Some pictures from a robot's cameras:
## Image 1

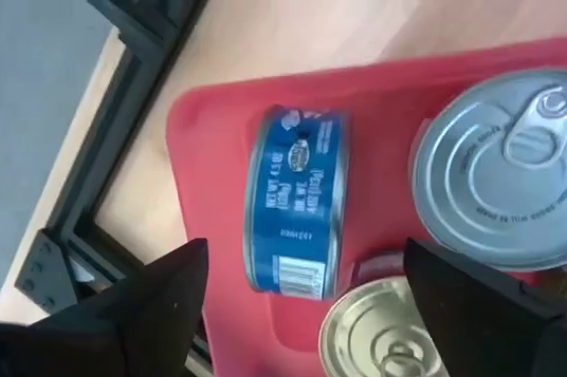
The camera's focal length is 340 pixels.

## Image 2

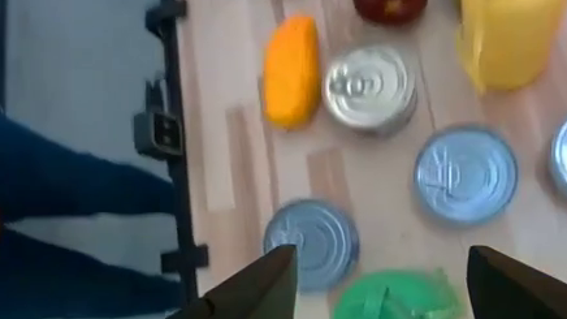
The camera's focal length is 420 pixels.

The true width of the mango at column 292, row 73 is 2.2 inches.
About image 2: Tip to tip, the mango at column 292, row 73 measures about 4.5 inches.
